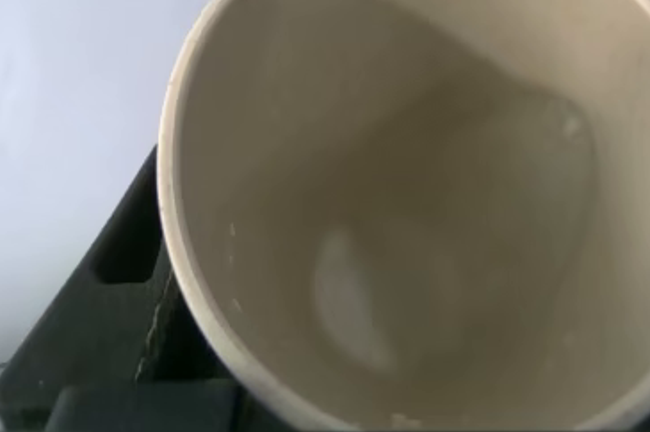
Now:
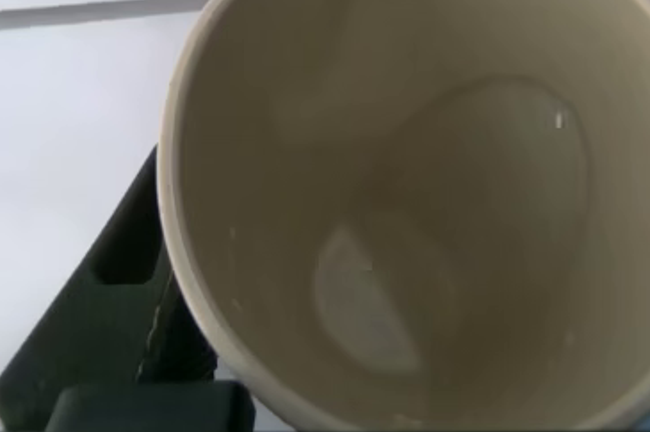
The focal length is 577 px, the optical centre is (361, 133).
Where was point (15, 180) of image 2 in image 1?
[32, 98]
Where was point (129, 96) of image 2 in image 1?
[172, 50]
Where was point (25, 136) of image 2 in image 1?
[65, 58]
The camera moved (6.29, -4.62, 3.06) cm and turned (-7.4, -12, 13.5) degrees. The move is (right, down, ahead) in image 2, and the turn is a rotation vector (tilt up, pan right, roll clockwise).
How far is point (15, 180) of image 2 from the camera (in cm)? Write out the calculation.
Match in image 1: (32, 98)
Lens distortion: small
Without the rotation = (32, 98) rotated by (7.4, 12, -13.5) degrees = (167, 88)
Parallax in x = 167 - 15 = 152 px
Pixels from centre = 167 - 361 = -194 px
Depth = (focal length · move right - pixels from centre · move ahead) / parallax = (577 · 6.29 - (-194) · 3.06) / 152 = (3629.33 - (-593.64)) / 152 = 4222.97 / 152 = 27.8 cm
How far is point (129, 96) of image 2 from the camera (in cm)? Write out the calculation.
Match in image 1: (172, 50)
Lens distortion: small
Without the rotation = (172, 50) rotated by (7.4, 12, -13.5) degrees = (273, 10)
Parallax in x = 273 - 129 = 144 px
Pixels from centre = 273 - 361 = -88 px
Depth = (focal length · move right - pixels from centre · move ahead) / parallax = (577 · 6.29 - (-88) · 3.06) / 144 = (3629.33 - (-269.28)) / 144 = 3898.61 / 144 = 27.1 cm
